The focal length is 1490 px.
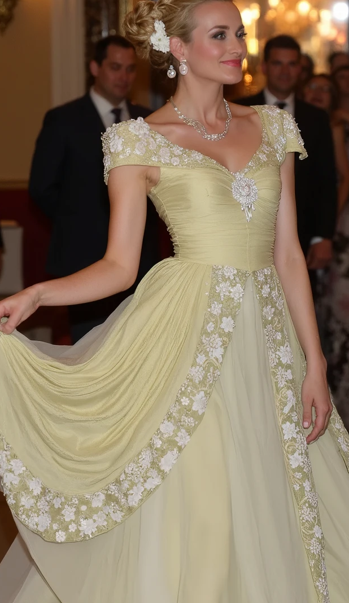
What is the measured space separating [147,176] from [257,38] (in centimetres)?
868

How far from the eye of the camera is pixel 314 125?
6523mm

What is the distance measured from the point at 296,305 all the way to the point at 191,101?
48cm

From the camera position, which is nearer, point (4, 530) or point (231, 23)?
point (231, 23)

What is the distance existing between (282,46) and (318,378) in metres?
3.50

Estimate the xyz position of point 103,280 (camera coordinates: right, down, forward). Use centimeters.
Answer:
(-14, -4, 295)

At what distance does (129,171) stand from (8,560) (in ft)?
3.07

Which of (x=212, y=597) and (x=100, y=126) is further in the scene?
(x=100, y=126)

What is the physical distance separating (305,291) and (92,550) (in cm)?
71

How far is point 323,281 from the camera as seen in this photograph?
7304 mm

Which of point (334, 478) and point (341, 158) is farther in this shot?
point (341, 158)

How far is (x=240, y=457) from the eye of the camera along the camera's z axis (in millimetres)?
2896

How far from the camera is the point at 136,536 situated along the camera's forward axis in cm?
292

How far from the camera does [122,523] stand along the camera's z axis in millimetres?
2935

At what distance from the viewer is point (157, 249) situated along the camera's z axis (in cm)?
593

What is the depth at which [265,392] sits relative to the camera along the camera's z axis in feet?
9.86

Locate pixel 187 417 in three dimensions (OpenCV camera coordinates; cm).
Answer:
(2, 23, 290)

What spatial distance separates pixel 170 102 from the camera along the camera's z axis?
317cm

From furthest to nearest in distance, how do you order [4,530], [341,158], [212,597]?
[341,158] → [4,530] → [212,597]

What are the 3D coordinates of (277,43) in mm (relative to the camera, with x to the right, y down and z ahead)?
(440, -1103, 6356)

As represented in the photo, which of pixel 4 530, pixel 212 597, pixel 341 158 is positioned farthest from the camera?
pixel 341 158

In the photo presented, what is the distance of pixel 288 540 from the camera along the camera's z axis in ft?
9.62

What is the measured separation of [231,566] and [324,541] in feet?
1.18
